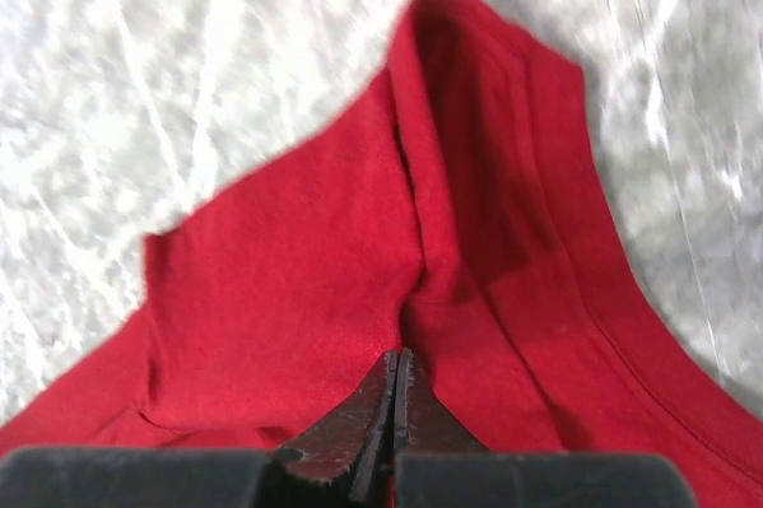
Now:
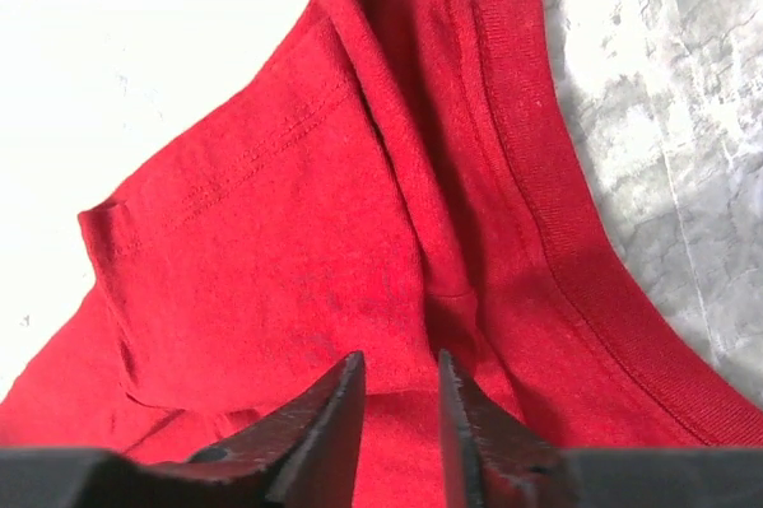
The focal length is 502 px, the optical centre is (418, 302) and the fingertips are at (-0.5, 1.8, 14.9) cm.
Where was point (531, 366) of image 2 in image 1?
[561, 384]
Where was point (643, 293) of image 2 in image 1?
[663, 324]
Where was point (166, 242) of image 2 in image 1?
[215, 265]
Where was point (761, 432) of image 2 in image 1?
[762, 442]
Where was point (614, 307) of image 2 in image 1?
[637, 336]
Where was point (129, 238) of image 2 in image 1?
[183, 261]
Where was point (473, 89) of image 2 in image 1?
[524, 151]
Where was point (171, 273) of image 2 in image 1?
[212, 293]
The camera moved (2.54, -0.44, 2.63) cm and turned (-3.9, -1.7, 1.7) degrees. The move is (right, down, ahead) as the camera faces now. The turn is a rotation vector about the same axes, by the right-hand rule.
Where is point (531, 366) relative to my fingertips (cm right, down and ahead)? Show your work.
In image 1: (561, 384)
Lens distortion: small
Corrected for the turn = (561, 384) rotated by (3.9, 1.7, -1.7) degrees = (578, 345)
Disparity in x = 578 - 531 = 47 px
Pixels from centre = 578 - 418 = 160 px
Depth = (focal length * move right - pixels from centre * move ahead) / disparity = (502 * 2.54 - 160 * 2.63) / 47 = (1275.08 - 420.8) / 47 = 854.28 / 47 = 18.2 cm
Right of the camera = (x - centre x) * depth / focal length = (531 - 418) * 18.2 / 502 = 4.1 cm
Down from the camera = (y - centre y) * depth / focal length = (366 - 302) * 18.2 / 502 = 2.3 cm
Offset = (right, down, depth) - fingertips = (4.1, 2.3, 18.2) - (-0.5, 1.8, 14.9) = (4.6, 0.5, 3.3) cm
Would the fingertips close on that exact spot? no
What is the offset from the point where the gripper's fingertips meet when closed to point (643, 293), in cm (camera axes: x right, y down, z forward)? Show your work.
In image 1: (663, 324)
Lens distortion: small
Corrected for the turn = (663, 324) rotated by (3.9, 1.7, -1.7) degrees = (682, 282)
Disparity in x = 682 - 643 = 39 px
Pixels from centre = 682 - 418 = 264 px
Depth = (focal length * move right - pixels from centre * move ahead) / disparity = (502 * 2.54 - 264 * 2.63) / 39 = (1275.08 - 694.32) / 39 = 580.76 / 39 = 14.9 cm
Right of the camera = (x - centre x) * depth / focal length = (643 - 418) * 14.9 / 502 = 6.7 cm
Down from the camera = (y - centre y) * depth / focal length = (293 - 302) * 14.9 / 502 = -0.3 cm
Offset = (right, down, depth) - fingertips = (6.7, -0.3, 14.9) - (-0.5, 1.8, 14.9) = (7.2, -2.1, 0.0) cm
Would the fingertips close on that exact spot? no
